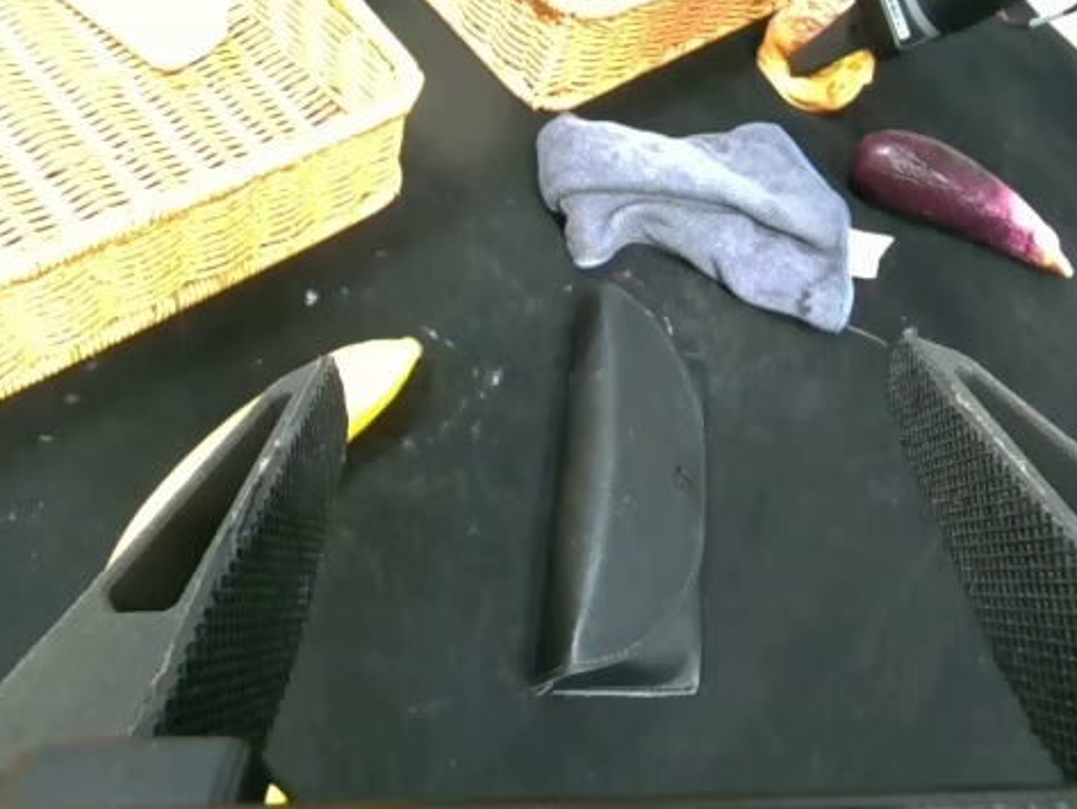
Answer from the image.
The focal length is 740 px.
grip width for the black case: 6 centimeters
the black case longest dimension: 17 centimeters
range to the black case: 29 centimeters
